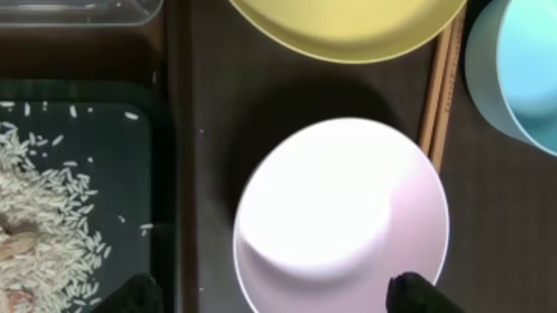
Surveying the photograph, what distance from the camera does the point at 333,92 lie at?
0.30m

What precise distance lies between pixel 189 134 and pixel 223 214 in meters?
0.05

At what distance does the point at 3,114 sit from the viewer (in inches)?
9.89

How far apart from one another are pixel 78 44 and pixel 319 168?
5.99 inches

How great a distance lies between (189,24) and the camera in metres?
0.28

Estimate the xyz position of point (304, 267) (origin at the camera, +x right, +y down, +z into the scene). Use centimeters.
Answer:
(1.5, 6.5, 30.7)

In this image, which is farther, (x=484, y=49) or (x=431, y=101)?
(x=431, y=101)

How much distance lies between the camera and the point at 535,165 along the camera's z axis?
0.35m

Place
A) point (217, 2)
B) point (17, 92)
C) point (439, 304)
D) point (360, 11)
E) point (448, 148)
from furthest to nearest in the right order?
point (448, 148) → point (360, 11) → point (217, 2) → point (17, 92) → point (439, 304)

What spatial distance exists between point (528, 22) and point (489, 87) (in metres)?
0.08

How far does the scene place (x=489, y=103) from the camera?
0.30 meters

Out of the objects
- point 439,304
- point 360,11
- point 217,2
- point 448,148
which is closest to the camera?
point 439,304

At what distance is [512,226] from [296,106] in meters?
0.18

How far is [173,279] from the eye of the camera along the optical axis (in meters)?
0.28

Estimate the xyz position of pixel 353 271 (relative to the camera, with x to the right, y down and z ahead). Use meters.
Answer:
(0.046, 0.070, 0.314)

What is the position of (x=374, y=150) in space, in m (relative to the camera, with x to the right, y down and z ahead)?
(0.054, -0.004, 0.288)

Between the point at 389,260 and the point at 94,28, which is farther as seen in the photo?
the point at 389,260

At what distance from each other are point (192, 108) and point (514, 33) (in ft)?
0.72

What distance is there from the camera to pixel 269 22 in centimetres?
28.5

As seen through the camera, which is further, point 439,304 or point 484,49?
point 484,49

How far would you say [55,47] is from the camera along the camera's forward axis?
0.26m

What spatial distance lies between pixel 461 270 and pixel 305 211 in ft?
0.39

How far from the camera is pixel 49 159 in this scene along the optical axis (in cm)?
26.0
